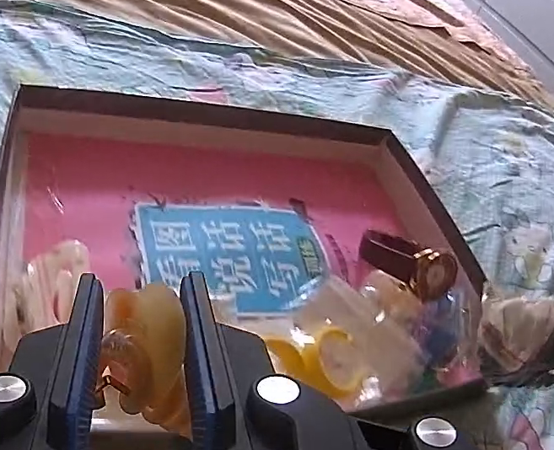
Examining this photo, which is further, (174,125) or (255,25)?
(255,25)

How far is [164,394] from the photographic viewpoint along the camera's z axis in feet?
0.383

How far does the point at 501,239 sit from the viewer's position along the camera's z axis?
0.439m

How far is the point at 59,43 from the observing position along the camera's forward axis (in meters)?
0.414

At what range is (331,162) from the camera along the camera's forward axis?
0.428 metres

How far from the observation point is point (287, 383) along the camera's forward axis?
0.086m

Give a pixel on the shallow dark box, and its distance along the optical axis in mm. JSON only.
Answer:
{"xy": [199, 115], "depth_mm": 362}

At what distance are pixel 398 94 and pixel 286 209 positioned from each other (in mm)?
288

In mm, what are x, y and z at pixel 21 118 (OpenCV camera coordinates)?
(-166, -69, 306)

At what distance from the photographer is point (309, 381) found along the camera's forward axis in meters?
0.236

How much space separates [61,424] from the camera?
0.071 m

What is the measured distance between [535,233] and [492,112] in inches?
10.25

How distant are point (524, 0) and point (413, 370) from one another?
6.075 feet

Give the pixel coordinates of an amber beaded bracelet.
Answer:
(144, 356)

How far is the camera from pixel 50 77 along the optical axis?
371mm

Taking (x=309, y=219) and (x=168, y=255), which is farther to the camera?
(x=309, y=219)

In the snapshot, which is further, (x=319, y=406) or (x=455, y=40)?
(x=455, y=40)

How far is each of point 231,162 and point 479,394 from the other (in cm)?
24.2

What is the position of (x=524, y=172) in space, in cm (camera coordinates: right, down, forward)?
(30.0, -5.3, 57.1)
